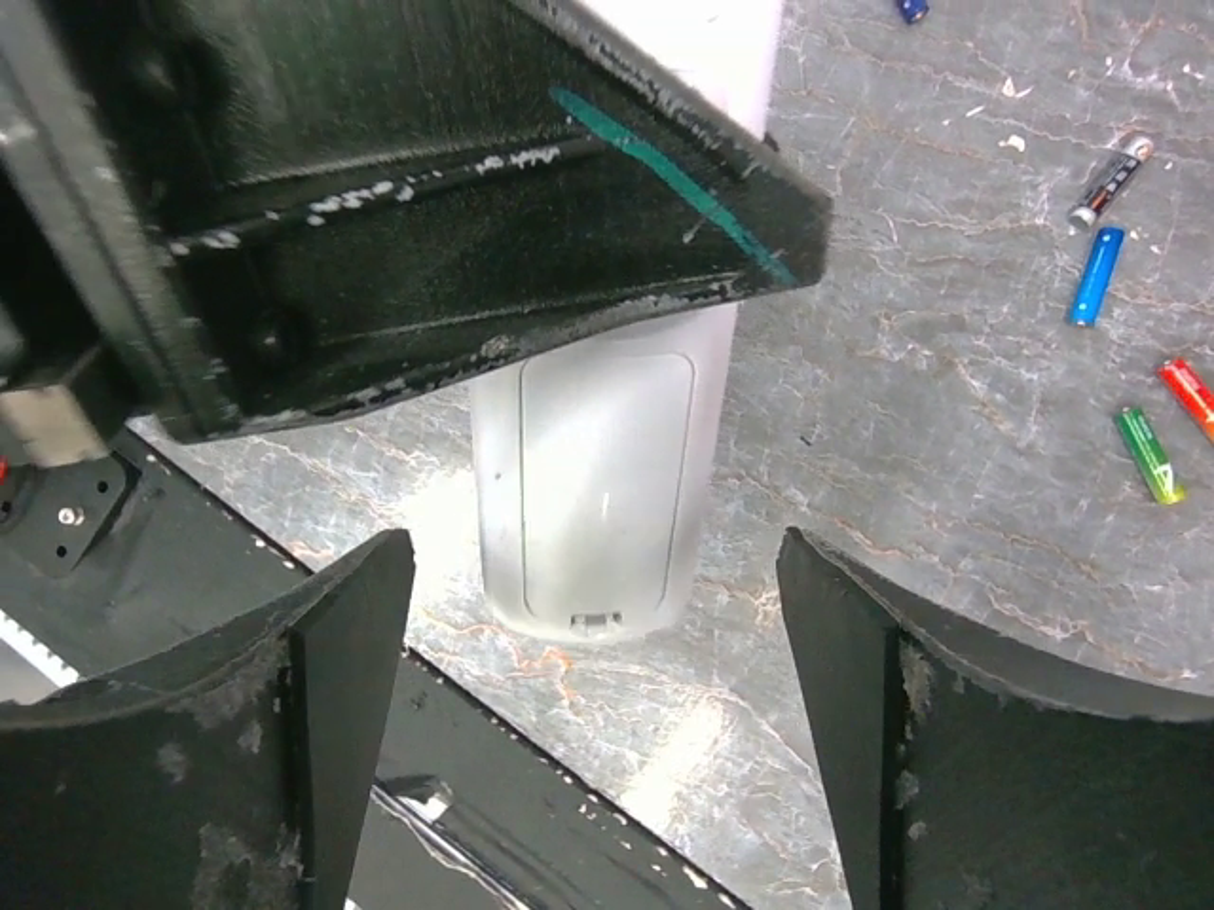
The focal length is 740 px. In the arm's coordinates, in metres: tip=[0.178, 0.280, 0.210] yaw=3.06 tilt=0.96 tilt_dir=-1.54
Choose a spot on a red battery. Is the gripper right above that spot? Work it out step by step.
Red battery: pixel (1178, 374)
Spot straight below the gripper: (592, 546)
Offset right in the image ≈ 0.218 m
Offset up in the image ≈ 0.060 m
Image right, in the arm's axes = (cos(yaw), sin(yaw)) = (cos(3.06), sin(3.06)) = (-0.997, 0.082)
Image up, in the arm's axes = (-sin(yaw), cos(yaw)) = (-0.082, -0.997)
Move = offset right × image right + offset up × image up = 0.218 × (-0.997, 0.082) + 0.060 × (-0.082, -0.997) = (-0.222, -0.042) m
New position = tip + move = (0.178, 0.280) + (-0.222, -0.042) = (-0.044, 0.238) m
Distance to move = √((-0.222)² + (-0.042)²) = 0.226 m
Lined up (within 0.02 m)? 0.226 ≥ 0.02, so no
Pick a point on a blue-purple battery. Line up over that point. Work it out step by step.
Blue-purple battery: pixel (1103, 260)
Spot straight below the gripper: (592, 546)
Offset right in the image ≈ 0.190 m
Offset up in the image ≈ 0.110 m
Image right, in the arm's axes = (cos(yaw), sin(yaw)) = (cos(3.06), sin(3.06)) = (-0.997, 0.082)
Image up, in the arm's axes = (-sin(yaw), cos(yaw)) = (-0.082, -0.997)
Move = offset right × image right + offset up × image up = 0.190 × (-0.997, 0.082) + 0.110 × (-0.082, -0.997) = (-0.198, -0.094) m
New position = tip + move = (0.178, 0.280) + (-0.198, -0.094) = (-0.020, 0.186) m
Distance to move = √((-0.198)² + (-0.094)²) = 0.219 m
Lined up to begin with (within 0.02 m)? 0.219 ≥ 0.02, so no
